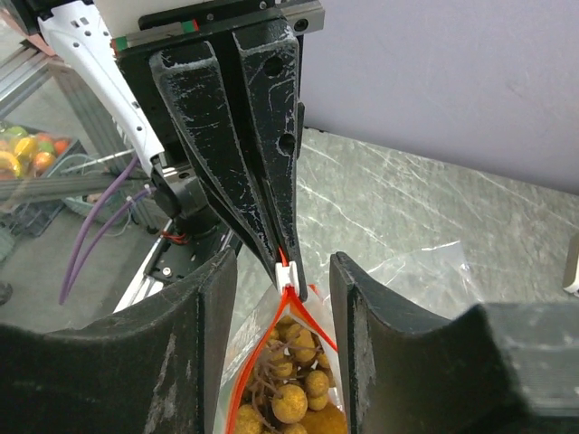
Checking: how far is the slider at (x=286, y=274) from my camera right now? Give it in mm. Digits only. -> 158
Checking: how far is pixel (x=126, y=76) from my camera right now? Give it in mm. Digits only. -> 123
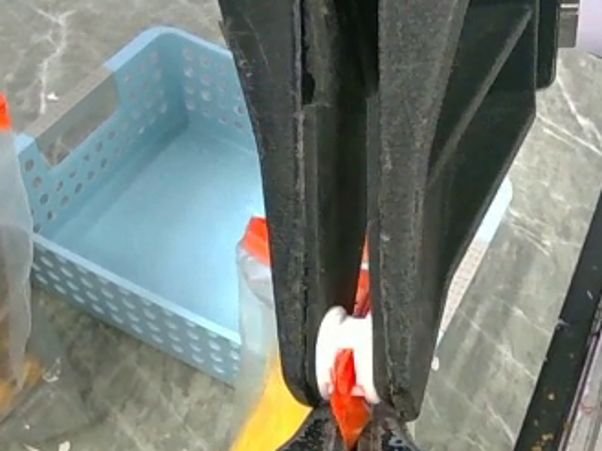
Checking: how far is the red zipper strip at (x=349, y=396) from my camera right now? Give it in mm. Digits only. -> 112
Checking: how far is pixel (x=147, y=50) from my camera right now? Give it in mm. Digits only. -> 570
